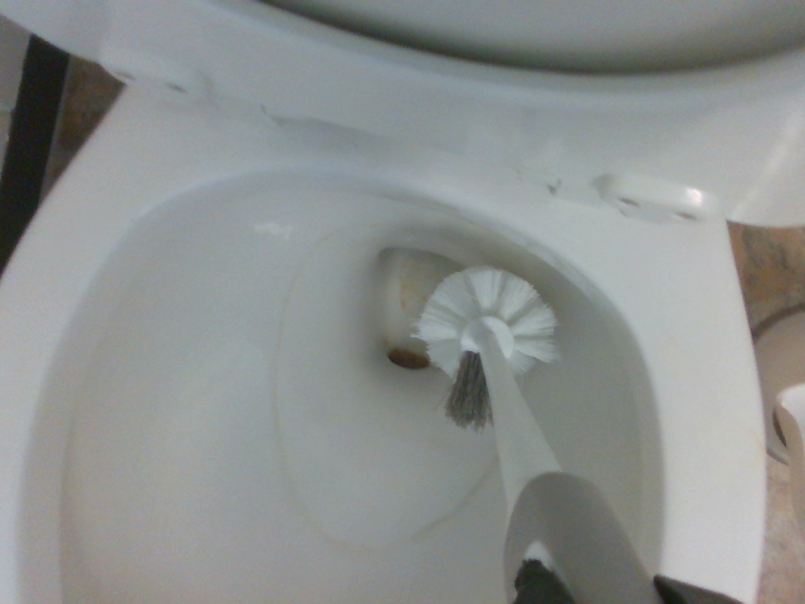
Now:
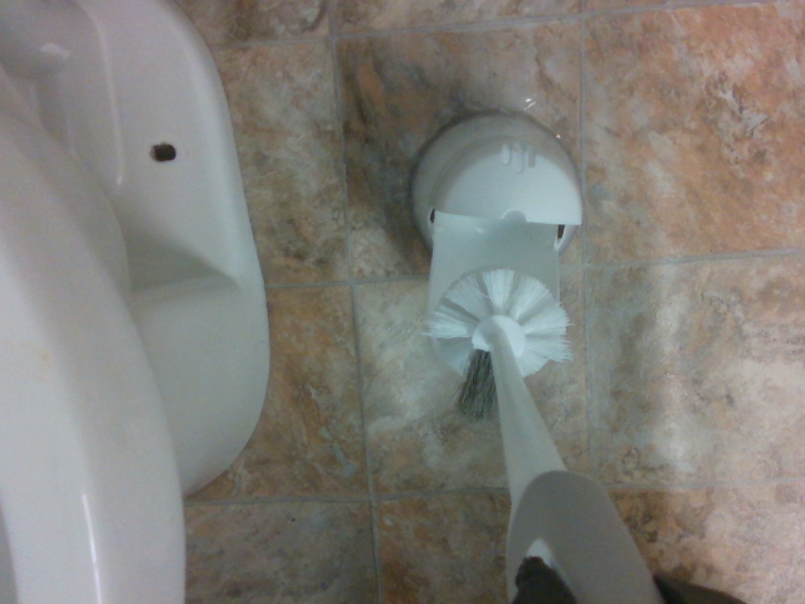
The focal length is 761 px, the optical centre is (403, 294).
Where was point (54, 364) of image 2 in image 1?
[759, 443]
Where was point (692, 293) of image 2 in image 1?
out of view
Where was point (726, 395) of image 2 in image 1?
out of view
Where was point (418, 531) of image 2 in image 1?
out of view
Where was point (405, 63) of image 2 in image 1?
[775, 243]
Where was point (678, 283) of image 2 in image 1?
out of view
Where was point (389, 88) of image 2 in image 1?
[752, 259]
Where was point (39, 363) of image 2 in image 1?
[750, 438]
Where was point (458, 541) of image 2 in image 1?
out of view
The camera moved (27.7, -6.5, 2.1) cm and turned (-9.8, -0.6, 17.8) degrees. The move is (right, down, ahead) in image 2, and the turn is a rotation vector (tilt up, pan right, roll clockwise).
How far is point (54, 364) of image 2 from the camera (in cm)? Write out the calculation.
Same point in image 1: (759, 443)
Lens distortion: small
Corrected for the turn = (759, 443) rotated by (9.8, 0.6, -17.8) degrees = (775, 197)
Shift in x = 775 − 54 = 721 px
Pixels from centre = 775 − 403 = 372 px
Depth = (focal length × move right − pixels from centre × move ahead) ÷ shift = (761 × 27.7 − 372 × 2.1) ÷ 721 = (21079.7 − 781.2) ÷ 721 = 20298.5 ÷ 721 = 28.2 cm
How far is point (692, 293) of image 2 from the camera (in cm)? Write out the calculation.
Same point in image 1: out of view, so can't triangulate
Depth ≈ 62.8 cm
